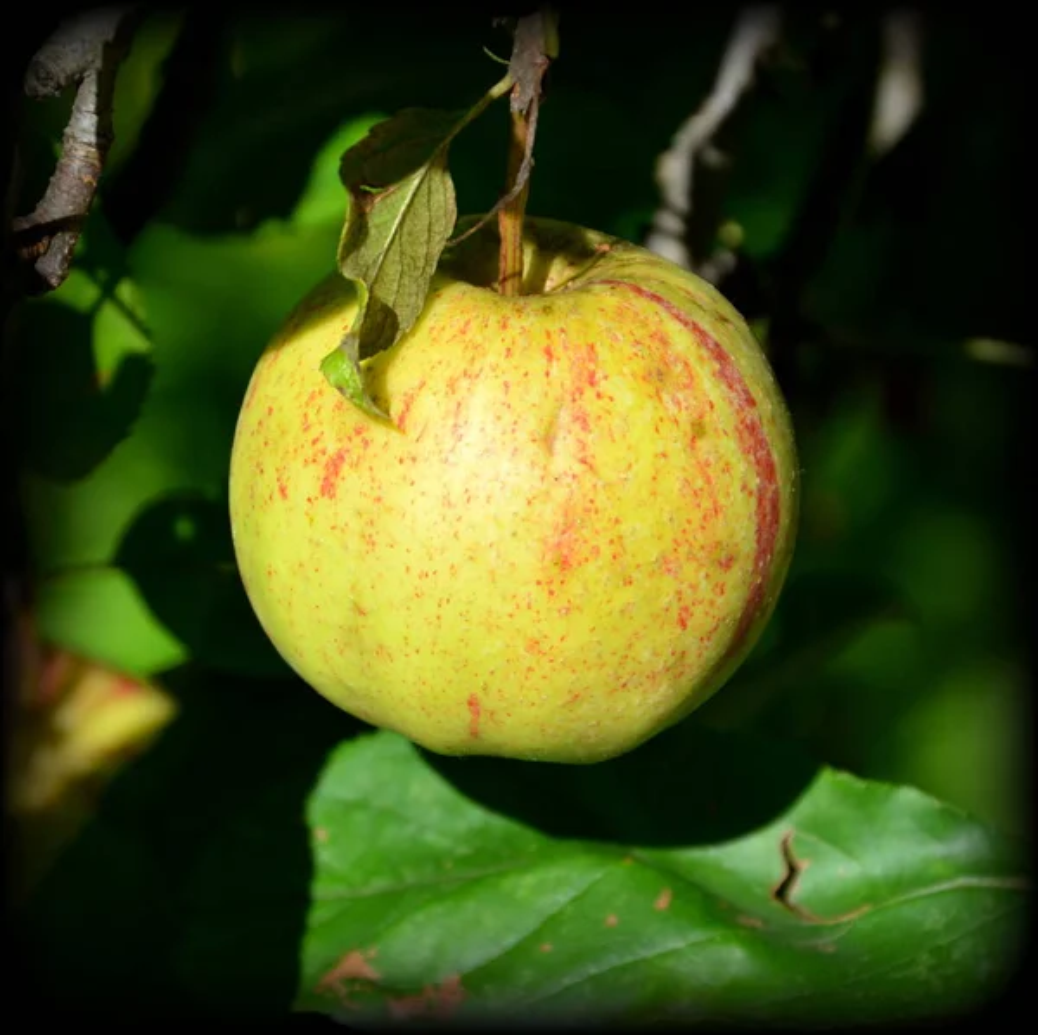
**Question:** Checking: how far is the green leaf near column 646, row 909 from my camera right now? Tell me briefly.
**Answer:** Depth: 34.5 centimeters.

**Question:** Checking: how far is the apple near column 521, row 504 from my camera right now? Tell me briefly.
**Answer:** Depth: 27.7 centimeters.

**Question:** Checking: how far is the apple stem near column 523, row 135 from my camera right now? Tell me briefly.
**Answer:** Depth: 28.3 centimeters.

**Question:** Determine whether the apple near column 521, row 504 is narrower than 4 centimeters.
**Answer:** No

**Question:** Length of the apple stem near column 523, row 135? Tell me briefly.
**Answer:** It's about 3.5 centimeters long.

